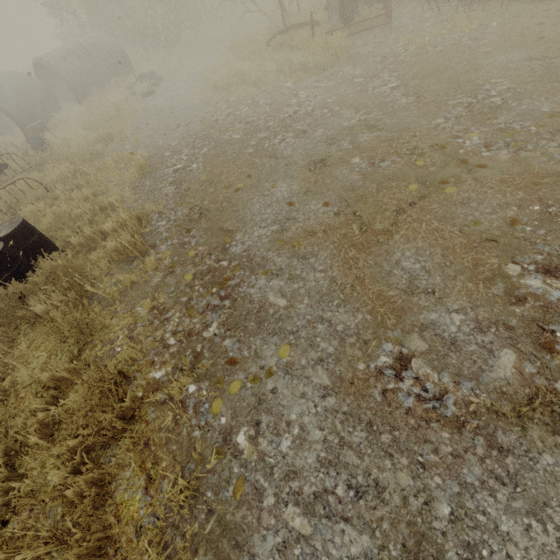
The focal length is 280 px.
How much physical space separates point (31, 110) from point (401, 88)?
13.1 meters

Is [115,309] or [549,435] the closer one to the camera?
[549,435]

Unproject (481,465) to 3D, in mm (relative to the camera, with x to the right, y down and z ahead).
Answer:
(1344, 1233, 1866)

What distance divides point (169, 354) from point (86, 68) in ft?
52.8

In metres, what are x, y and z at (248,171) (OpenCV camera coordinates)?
(-0.59, -2.04, 5.30)

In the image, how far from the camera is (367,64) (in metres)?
7.23

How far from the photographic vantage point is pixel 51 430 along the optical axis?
115 inches

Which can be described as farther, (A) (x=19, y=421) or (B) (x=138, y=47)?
(B) (x=138, y=47)

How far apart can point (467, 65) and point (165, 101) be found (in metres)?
9.76

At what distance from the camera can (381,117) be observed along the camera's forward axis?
17.2 feet

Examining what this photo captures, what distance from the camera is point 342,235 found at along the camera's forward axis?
11.7ft

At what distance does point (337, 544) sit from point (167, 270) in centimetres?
354

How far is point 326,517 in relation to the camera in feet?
6.26

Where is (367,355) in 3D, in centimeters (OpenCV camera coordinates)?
(79, 68, 253)

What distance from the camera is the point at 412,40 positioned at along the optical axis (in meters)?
7.33

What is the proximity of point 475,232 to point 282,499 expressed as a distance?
124 inches

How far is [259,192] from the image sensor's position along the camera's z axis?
4.75 m

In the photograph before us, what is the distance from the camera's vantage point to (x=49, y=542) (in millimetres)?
2195

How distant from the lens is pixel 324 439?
86.7 inches

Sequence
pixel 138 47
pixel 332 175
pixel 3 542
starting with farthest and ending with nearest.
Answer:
pixel 138 47 > pixel 332 175 > pixel 3 542

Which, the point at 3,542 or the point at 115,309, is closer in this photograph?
the point at 3,542

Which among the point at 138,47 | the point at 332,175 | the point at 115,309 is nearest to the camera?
the point at 115,309

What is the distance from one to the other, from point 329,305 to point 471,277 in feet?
4.57
